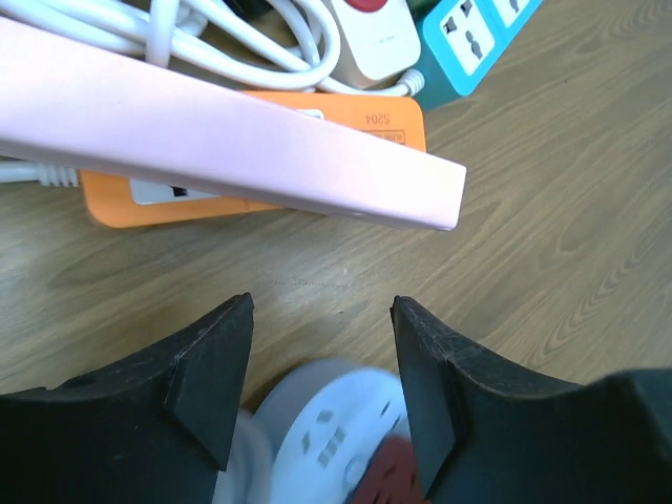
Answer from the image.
How far off are the gripper fingertips from the white plug @ (x=379, y=36) (centimetres)? Round it. 14
